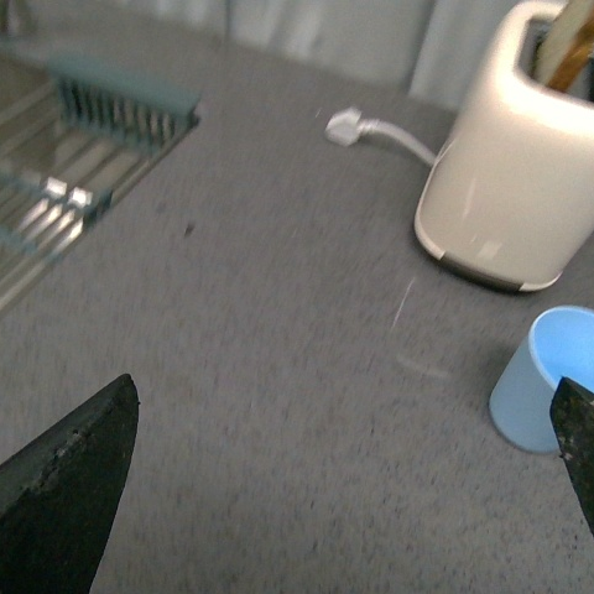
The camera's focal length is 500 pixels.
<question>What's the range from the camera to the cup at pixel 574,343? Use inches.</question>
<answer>13.4 inches</answer>
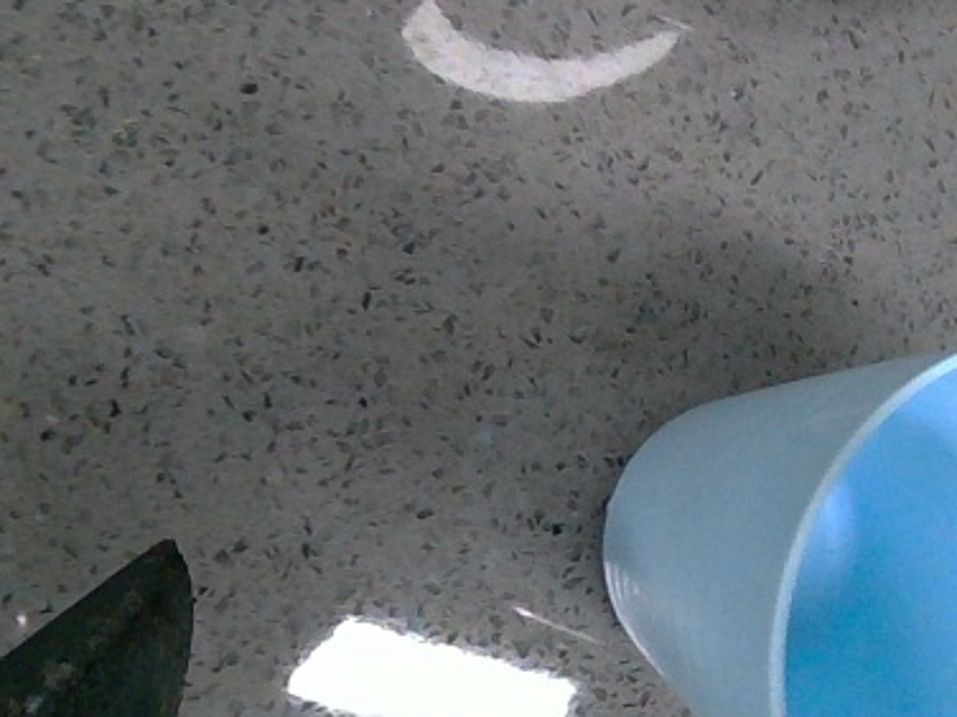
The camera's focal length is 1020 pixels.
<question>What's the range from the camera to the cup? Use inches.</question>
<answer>8.0 inches</answer>
